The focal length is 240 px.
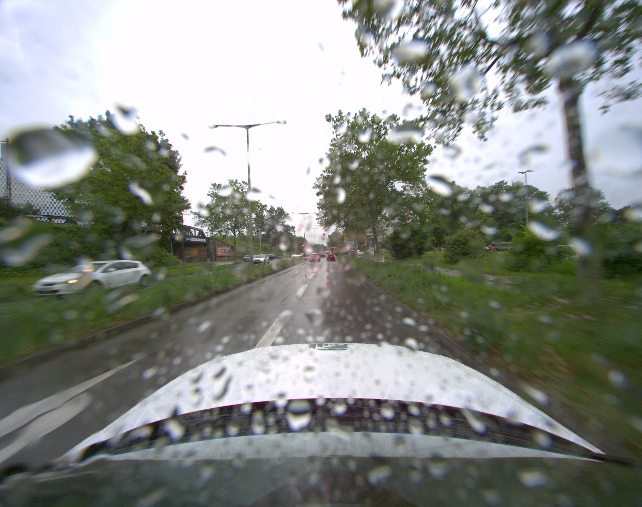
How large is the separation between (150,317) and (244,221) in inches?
1143

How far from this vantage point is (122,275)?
37.2 ft

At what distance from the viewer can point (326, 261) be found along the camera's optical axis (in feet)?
147

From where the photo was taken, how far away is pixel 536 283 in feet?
19.3

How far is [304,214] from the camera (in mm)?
53261

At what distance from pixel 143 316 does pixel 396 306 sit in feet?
20.7

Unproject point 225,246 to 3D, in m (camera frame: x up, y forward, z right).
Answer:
(1.30, 60.74, -25.31)

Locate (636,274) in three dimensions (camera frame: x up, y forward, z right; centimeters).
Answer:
(-81, 889, 1151)

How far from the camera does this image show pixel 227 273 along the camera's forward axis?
454 inches

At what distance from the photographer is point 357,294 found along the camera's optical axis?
43.8 meters

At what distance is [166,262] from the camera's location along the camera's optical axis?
36.0 metres

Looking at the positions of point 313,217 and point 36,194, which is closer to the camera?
point 313,217

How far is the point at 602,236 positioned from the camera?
389 inches

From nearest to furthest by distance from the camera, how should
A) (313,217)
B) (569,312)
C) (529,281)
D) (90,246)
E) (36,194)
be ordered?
(569,312)
(529,281)
(90,246)
(313,217)
(36,194)

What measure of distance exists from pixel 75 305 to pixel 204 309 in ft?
12.4

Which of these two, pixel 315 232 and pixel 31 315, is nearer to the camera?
pixel 31 315

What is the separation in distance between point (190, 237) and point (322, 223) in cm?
3490

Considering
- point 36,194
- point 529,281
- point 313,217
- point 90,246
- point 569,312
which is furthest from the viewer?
point 36,194

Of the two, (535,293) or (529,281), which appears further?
(529,281)

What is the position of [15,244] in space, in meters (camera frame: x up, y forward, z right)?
(0.63, 21.88, -28.20)

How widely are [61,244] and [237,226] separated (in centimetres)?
1881

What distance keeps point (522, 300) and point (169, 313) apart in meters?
8.84

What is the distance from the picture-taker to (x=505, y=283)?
26.6 ft
